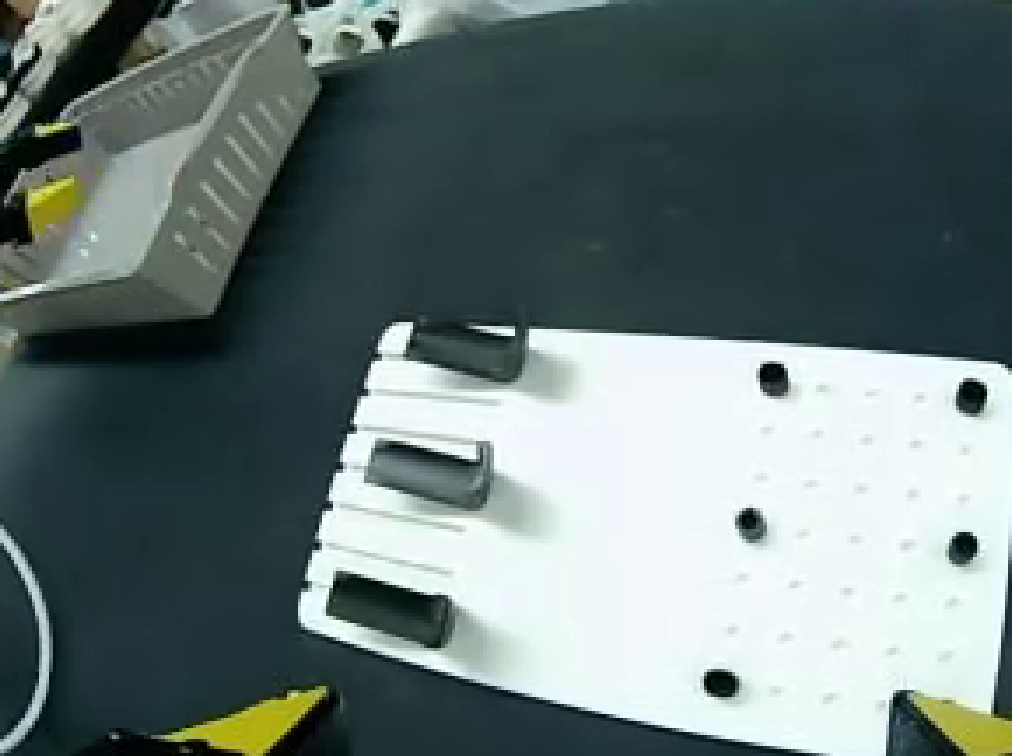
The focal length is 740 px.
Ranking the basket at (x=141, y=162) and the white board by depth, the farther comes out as the basket.
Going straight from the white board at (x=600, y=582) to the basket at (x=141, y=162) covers 24.5 inches.
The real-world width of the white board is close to 6.2 inches.
